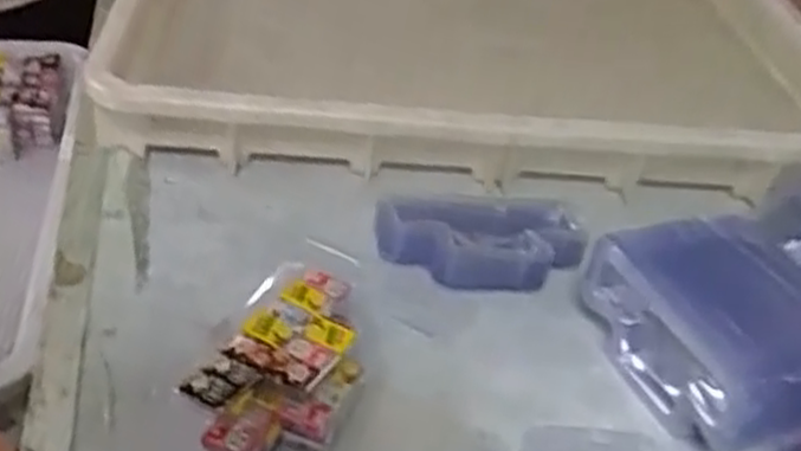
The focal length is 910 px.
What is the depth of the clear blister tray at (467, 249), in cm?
61.4
